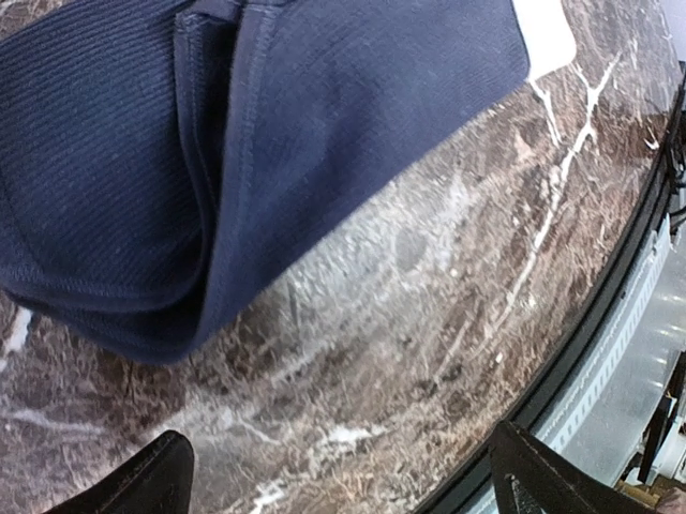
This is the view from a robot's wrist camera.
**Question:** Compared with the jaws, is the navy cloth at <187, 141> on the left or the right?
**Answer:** Left

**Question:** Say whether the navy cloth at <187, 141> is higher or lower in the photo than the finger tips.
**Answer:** Higher

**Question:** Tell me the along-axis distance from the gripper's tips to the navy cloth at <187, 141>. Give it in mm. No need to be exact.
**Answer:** 35 mm

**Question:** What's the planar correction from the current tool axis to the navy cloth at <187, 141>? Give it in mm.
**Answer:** Left 43 mm and up 79 mm

